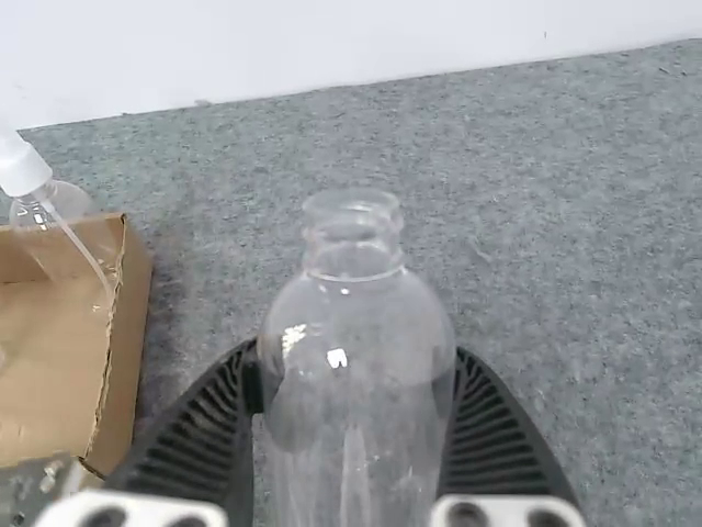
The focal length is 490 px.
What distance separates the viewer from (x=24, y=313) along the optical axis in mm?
377

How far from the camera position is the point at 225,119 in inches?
20.38

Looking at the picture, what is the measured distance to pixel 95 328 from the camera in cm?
36.7

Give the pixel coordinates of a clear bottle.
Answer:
(353, 331)

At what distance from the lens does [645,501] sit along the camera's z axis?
267 millimetres
